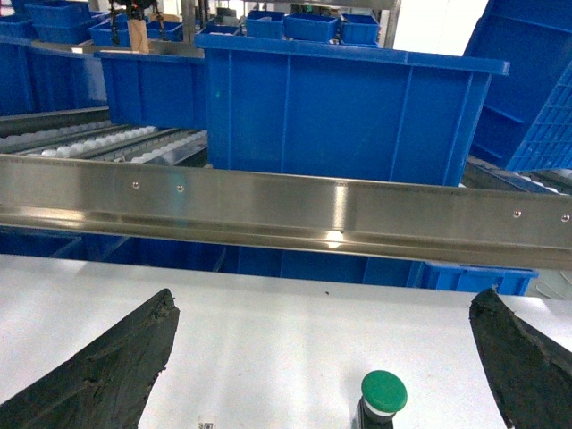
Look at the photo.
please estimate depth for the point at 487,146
It's 685 millimetres away.
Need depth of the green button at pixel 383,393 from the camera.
Around 292 millimetres.
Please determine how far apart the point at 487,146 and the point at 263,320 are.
About 540 millimetres apart.
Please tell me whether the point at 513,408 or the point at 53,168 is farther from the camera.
It would be the point at 53,168.
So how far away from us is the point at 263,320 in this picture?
Its depth is about 461 millimetres.
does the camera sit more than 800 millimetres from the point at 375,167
no
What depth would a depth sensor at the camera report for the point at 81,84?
The point at 81,84 sits about 1030 millimetres away.
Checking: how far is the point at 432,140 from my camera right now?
Maybe 426 millimetres.
